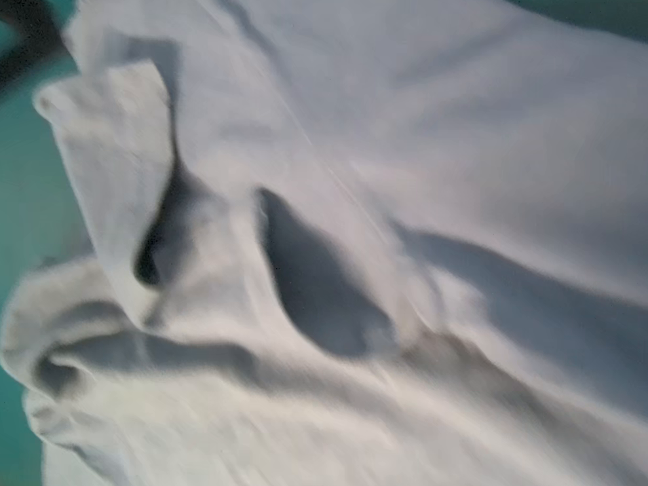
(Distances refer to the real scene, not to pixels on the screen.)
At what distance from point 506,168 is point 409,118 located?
0.04 metres

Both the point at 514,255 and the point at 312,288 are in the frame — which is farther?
the point at 312,288

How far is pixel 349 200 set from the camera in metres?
0.17

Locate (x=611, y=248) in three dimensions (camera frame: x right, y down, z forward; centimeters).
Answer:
(8.4, 0.2, 12.2)

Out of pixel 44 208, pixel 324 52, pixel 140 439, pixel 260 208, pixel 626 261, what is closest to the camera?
pixel 626 261

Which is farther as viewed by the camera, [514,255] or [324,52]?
[324,52]

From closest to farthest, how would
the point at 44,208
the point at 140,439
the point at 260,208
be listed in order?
the point at 260,208 → the point at 140,439 → the point at 44,208

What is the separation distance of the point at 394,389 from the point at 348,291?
40 millimetres

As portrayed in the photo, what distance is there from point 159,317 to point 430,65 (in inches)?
6.68

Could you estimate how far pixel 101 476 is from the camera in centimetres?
29.6

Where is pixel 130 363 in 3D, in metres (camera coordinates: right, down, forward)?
(-0.109, 0.065, 0.256)

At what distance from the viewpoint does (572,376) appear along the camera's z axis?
13.1 centimetres

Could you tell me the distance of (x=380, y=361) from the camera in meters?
0.17

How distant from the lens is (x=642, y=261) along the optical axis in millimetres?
118

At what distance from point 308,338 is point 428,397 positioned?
0.05 meters

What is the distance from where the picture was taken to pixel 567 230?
5.03 inches

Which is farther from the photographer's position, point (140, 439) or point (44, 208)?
point (44, 208)

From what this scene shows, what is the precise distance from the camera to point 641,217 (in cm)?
11.8

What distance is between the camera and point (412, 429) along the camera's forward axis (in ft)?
0.53

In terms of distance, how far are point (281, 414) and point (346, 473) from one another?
0.04 m

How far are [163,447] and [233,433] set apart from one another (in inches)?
2.47

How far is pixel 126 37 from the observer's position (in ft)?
0.75

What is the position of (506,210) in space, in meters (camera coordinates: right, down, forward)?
(0.058, -0.009, 0.137)
